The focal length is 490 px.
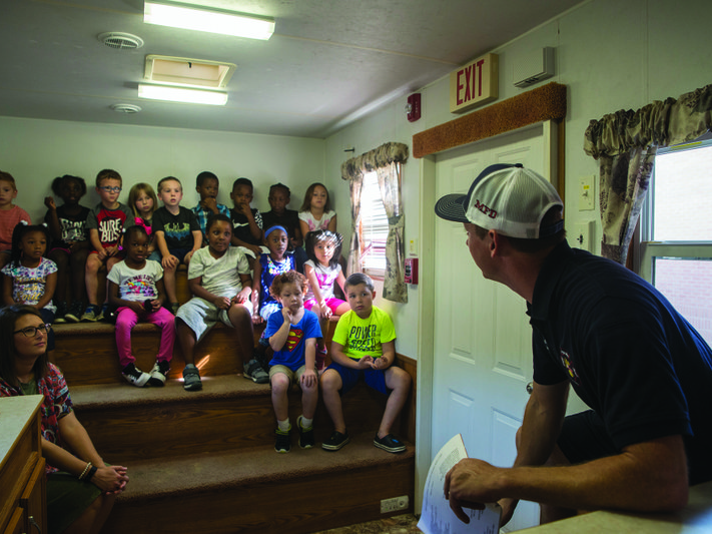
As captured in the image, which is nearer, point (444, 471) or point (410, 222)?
point (444, 471)

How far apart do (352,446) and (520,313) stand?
4.47ft

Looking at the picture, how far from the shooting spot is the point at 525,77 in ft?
6.98

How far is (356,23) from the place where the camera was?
7.11ft

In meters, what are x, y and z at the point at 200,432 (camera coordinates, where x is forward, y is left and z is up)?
(2.92, 0.92, -0.98)

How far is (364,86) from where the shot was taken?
3.08m

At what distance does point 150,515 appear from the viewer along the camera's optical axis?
2401 millimetres

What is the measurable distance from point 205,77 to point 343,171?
4.54 ft

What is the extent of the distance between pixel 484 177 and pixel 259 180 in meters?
3.82

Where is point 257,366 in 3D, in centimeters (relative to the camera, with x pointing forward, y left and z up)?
(328, 65, -66)

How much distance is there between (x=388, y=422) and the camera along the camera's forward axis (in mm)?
3000

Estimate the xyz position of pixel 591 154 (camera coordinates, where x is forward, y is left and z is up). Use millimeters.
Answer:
(1875, -906, 431)

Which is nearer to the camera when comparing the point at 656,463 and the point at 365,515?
the point at 656,463

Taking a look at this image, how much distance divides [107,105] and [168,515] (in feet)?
9.34

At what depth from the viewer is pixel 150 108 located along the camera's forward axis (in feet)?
12.2

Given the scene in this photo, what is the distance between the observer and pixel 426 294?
294cm

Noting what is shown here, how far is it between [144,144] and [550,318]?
421 centimetres

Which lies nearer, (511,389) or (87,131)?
(511,389)

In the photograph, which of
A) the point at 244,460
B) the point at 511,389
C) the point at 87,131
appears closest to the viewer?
the point at 511,389

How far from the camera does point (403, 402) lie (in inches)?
119

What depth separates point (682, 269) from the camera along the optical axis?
5.44 feet

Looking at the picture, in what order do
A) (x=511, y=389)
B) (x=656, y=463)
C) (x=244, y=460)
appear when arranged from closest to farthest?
(x=656, y=463), (x=511, y=389), (x=244, y=460)

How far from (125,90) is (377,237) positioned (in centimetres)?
197
